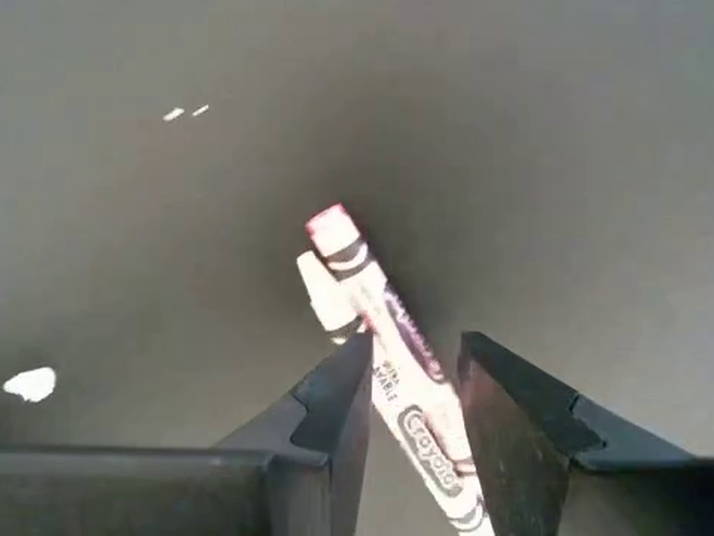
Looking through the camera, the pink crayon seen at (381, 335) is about 10.5 centimeters away.
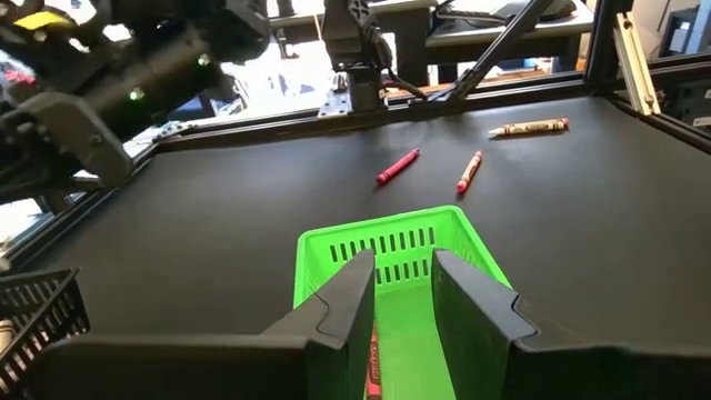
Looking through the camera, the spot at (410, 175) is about 42.4 centimeters away.
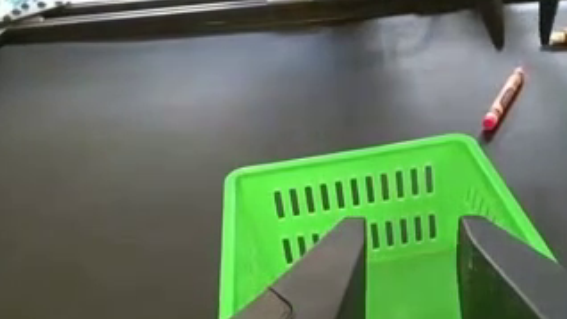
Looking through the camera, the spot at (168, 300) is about 28.7 centimeters away.
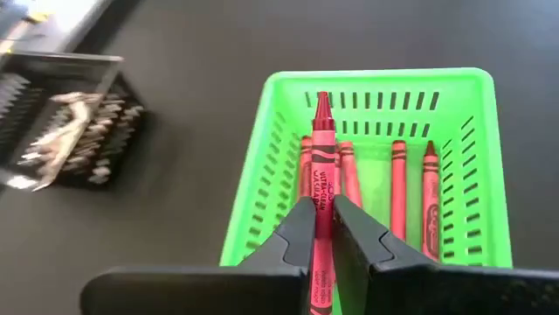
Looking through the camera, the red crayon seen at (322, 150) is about 9.7 centimeters away.
